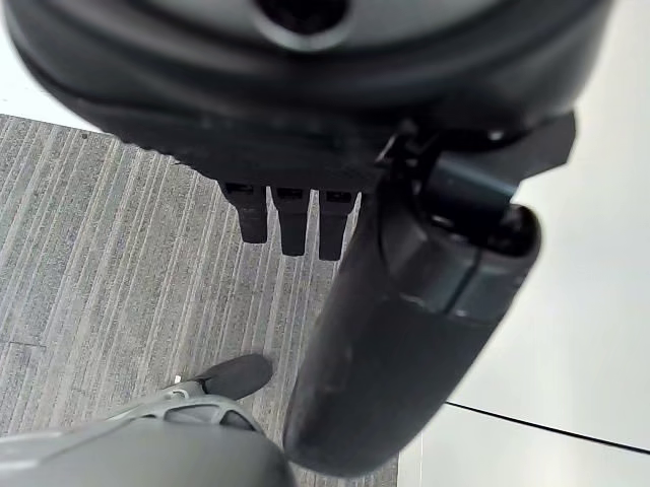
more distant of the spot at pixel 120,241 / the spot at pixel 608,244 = The spot at pixel 120,241.
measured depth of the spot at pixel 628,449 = 21.4 centimeters.
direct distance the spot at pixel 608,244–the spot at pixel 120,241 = 72.4 centimeters.
